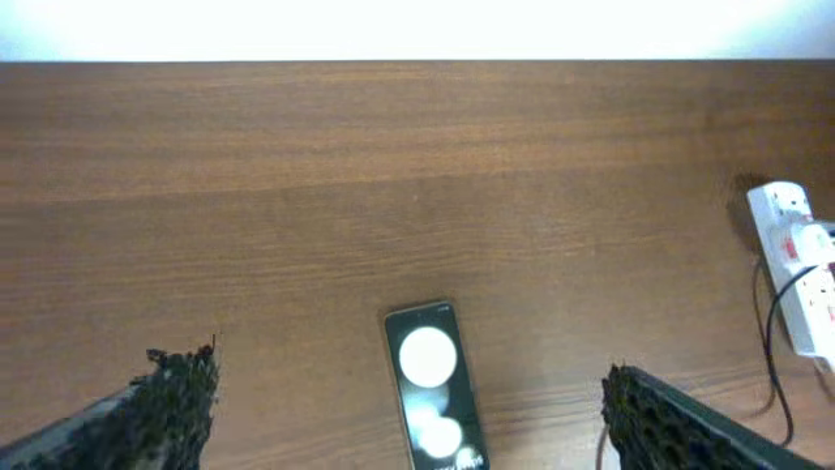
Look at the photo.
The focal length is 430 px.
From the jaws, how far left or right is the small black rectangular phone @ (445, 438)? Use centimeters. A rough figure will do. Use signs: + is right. 3
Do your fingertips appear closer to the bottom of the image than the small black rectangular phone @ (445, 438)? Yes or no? no
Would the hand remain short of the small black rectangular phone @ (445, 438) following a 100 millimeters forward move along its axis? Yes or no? yes
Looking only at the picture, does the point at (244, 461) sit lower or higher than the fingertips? lower
